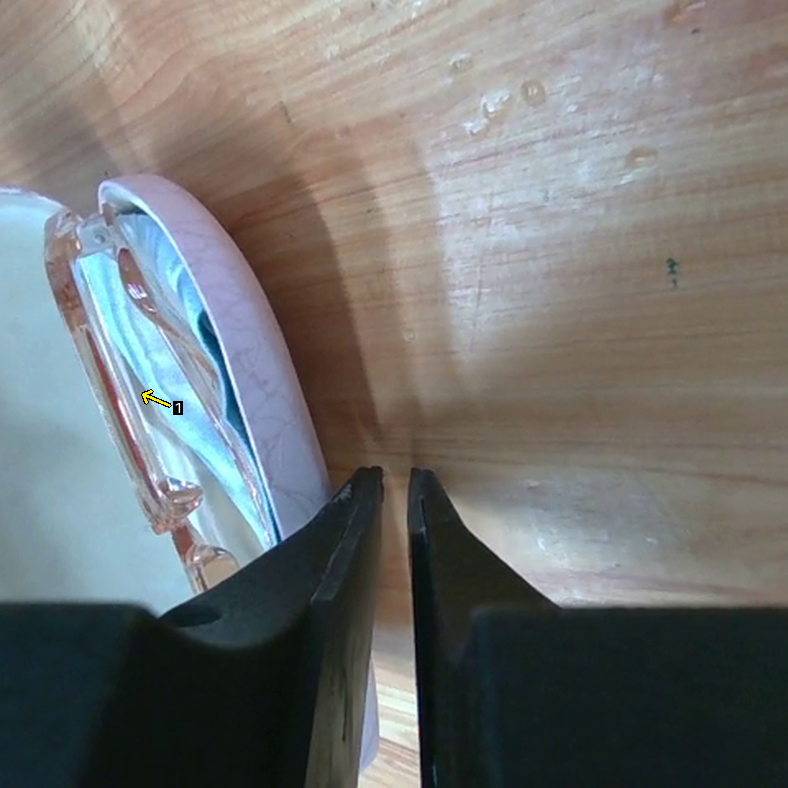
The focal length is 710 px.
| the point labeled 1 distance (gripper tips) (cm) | 5.7 |
